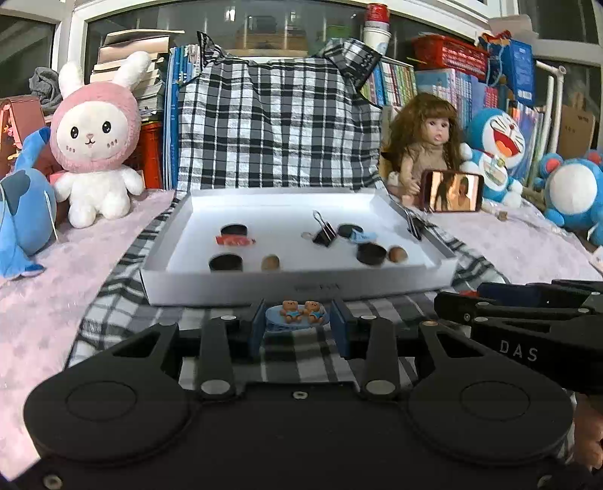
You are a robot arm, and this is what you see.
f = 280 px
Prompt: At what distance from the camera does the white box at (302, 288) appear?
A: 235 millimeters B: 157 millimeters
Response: A

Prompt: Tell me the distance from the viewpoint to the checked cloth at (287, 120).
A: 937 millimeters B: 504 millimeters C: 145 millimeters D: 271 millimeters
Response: B

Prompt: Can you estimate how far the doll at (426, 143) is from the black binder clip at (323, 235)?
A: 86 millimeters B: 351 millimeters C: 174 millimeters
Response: B

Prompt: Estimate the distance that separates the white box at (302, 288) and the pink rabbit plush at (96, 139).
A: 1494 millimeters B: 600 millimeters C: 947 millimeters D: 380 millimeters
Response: D

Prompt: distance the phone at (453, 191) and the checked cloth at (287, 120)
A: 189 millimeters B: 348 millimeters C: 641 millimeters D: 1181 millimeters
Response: B

